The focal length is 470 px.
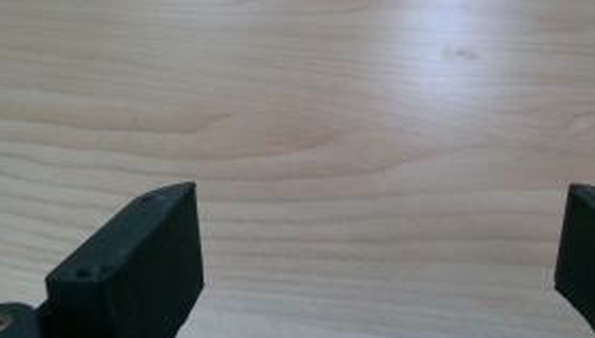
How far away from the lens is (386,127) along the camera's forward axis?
198 mm

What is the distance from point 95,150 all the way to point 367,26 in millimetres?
145

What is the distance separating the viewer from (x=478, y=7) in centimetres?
25.3

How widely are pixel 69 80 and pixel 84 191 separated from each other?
2.87 inches

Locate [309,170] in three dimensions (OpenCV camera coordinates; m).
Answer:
(0.005, 0.000, 0.186)

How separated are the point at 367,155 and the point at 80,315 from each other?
13.8cm

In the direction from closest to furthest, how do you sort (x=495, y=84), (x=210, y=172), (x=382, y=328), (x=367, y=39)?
1. (x=382, y=328)
2. (x=210, y=172)
3. (x=495, y=84)
4. (x=367, y=39)

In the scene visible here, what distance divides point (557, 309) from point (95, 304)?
136 millimetres

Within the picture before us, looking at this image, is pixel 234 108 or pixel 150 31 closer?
pixel 234 108

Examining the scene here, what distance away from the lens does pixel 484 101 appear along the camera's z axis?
204mm

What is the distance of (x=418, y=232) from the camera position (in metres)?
0.163

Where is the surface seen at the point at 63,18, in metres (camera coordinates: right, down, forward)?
(-0.127, -0.082, 0.267)

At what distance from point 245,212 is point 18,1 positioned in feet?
0.683

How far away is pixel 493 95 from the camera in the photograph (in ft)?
0.677

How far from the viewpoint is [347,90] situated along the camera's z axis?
21.5cm

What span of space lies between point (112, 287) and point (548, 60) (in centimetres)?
22.5

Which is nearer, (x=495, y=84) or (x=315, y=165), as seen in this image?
(x=315, y=165)

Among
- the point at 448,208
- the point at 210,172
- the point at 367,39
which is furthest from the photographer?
the point at 367,39

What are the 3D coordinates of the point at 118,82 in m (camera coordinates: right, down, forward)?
(-0.083, -0.041, 0.228)

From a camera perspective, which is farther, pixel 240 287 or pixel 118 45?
pixel 118 45

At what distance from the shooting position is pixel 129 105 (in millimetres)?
218

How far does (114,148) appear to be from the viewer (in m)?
0.201

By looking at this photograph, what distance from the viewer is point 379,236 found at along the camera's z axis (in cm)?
16.3
